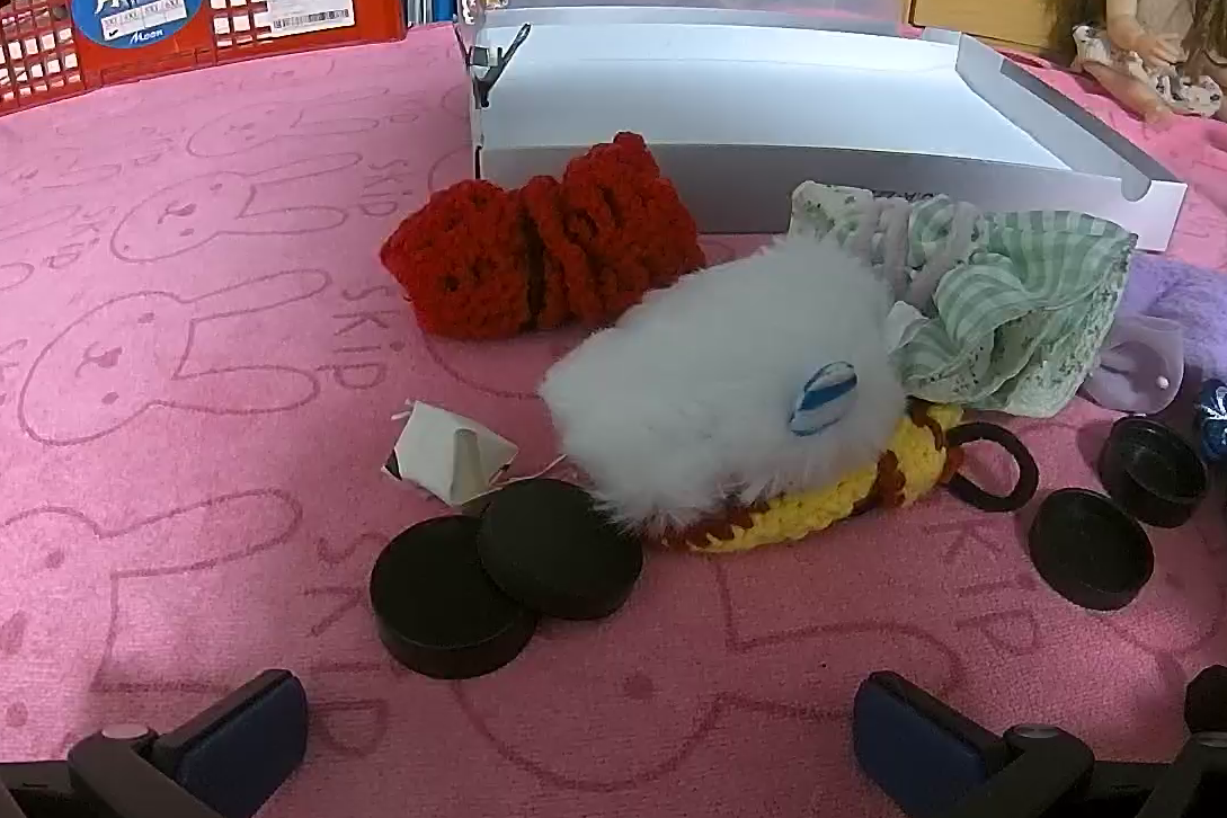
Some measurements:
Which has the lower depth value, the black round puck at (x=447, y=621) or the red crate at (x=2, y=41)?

the black round puck

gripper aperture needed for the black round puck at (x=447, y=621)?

0.024 metres

